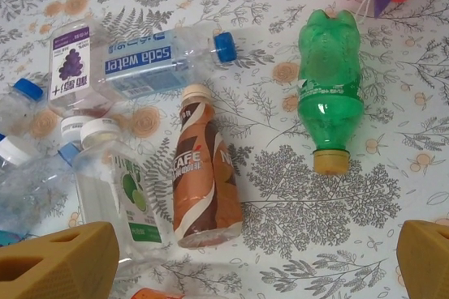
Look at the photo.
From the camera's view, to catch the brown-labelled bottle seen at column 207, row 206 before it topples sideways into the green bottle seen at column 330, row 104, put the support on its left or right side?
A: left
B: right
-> B
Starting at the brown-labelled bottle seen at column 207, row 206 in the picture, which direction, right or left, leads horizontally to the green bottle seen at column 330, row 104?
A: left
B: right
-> B
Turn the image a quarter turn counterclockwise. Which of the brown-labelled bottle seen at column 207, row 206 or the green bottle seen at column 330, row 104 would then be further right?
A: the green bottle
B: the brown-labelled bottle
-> B
